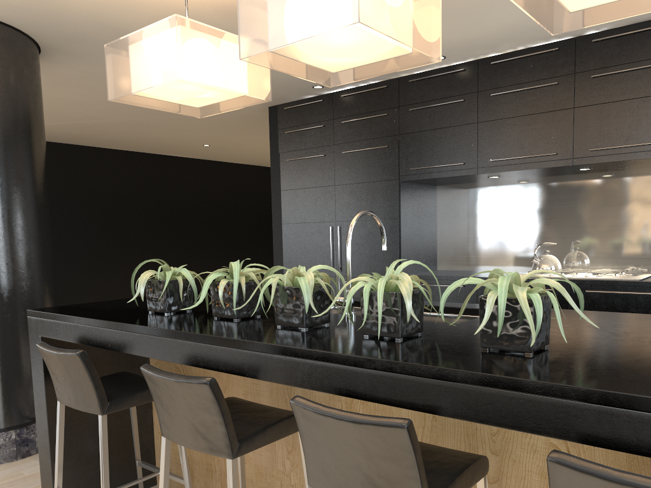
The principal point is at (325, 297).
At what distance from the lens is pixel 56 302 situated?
4035mm

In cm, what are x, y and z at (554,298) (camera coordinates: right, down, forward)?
(57, 0, 140)

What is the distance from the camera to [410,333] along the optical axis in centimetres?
173

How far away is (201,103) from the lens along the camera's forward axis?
2841 mm

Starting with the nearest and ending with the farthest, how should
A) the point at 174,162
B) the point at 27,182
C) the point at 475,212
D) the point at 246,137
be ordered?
the point at 27,182
the point at 475,212
the point at 246,137
the point at 174,162

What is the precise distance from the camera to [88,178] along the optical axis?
7919 mm

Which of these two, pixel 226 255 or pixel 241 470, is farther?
pixel 226 255

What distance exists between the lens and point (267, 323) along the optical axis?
2.10 meters

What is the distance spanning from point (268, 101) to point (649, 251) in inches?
130

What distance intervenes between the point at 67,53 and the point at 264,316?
9.85ft

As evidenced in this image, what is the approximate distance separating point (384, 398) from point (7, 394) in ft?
9.99

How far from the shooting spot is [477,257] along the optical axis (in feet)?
17.2

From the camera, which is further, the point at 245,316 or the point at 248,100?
the point at 248,100

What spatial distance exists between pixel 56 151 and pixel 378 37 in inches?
270

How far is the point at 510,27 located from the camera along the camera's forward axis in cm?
371

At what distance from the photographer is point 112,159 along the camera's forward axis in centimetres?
818

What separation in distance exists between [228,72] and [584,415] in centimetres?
207

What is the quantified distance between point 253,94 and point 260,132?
4.76 metres

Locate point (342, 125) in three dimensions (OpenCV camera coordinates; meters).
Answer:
(0.16, -1.60, 5.22)

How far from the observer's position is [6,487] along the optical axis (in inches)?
127

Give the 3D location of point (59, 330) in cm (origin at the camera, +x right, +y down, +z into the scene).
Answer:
(-120, 15, 253)

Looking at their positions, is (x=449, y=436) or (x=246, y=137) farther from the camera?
(x=246, y=137)

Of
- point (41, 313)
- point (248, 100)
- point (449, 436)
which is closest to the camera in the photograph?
point (449, 436)
